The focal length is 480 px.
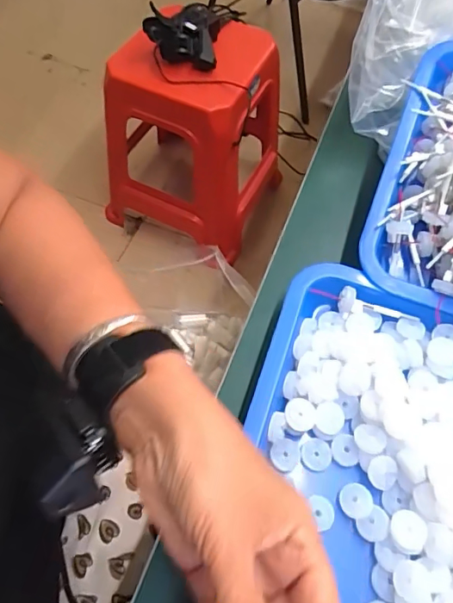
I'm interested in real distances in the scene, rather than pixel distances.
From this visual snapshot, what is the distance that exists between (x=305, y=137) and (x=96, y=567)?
1.431 metres

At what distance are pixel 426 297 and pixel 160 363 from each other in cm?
22.4

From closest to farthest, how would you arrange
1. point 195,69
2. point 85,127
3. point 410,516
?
point 410,516 < point 195,69 < point 85,127

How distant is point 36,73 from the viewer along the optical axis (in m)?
1.738

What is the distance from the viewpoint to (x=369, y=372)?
357mm

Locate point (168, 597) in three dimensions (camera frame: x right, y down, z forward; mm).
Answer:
(-36, 178, 312)

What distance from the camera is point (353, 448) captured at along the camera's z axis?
1.144 feet

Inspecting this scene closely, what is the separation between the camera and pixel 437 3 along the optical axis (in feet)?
1.404

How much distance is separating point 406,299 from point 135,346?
0.220m

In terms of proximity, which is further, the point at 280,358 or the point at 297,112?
the point at 297,112

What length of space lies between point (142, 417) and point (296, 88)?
4.774 feet

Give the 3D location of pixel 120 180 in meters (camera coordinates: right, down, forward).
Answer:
(-0.267, -0.304, 1.163)

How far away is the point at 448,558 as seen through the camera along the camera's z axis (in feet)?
1.001

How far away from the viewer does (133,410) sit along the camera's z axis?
255 mm

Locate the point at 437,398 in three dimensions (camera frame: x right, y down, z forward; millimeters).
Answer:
(148, 66, 353)

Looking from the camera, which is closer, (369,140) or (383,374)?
(383,374)

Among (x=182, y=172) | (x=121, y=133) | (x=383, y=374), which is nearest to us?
(x=383, y=374)

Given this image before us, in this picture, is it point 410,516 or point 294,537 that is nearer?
point 294,537

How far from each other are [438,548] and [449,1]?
0.447 m

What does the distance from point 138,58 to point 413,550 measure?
0.916m

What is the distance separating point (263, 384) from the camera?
1.159ft

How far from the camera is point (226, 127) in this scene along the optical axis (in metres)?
0.917

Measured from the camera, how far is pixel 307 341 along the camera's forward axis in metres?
0.370
